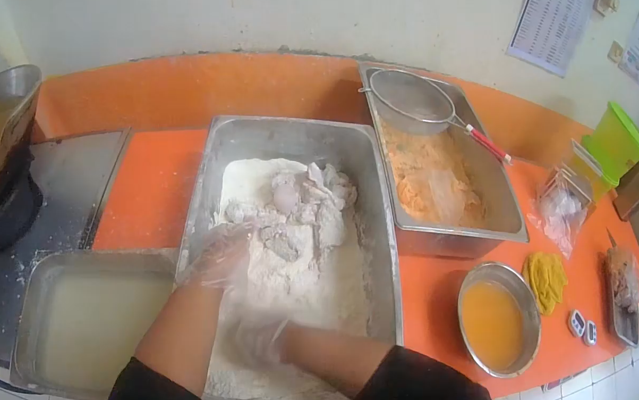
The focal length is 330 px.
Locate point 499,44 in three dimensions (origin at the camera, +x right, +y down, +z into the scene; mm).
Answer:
(576, -485, 815)

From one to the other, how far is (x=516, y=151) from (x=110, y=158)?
4.068 feet

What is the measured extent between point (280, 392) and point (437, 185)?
0.523 m

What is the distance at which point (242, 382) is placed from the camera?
43.3 centimetres

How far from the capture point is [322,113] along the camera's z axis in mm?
1018

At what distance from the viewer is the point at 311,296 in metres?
0.572

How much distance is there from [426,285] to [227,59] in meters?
0.763

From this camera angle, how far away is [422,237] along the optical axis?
0.625 meters

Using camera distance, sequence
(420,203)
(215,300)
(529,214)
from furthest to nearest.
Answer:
(529,214)
(420,203)
(215,300)

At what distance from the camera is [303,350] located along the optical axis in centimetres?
36.1

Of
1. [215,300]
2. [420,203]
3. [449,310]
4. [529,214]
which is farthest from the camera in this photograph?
[529,214]

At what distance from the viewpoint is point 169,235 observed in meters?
0.612

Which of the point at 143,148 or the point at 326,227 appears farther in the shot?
the point at 143,148

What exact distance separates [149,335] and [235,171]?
431 millimetres

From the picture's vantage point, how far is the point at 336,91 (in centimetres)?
95.7

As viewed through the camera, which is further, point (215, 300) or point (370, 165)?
point (370, 165)

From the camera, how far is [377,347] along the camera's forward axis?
1.170ft

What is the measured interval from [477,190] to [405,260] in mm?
274

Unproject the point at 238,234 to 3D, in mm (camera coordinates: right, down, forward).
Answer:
(-110, 46, 433)

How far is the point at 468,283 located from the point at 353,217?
0.272 metres

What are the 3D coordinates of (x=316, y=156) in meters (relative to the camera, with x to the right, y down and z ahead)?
(-0.005, -0.092, 0.700)

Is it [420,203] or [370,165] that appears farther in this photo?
[420,203]

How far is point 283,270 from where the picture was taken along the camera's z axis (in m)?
0.584
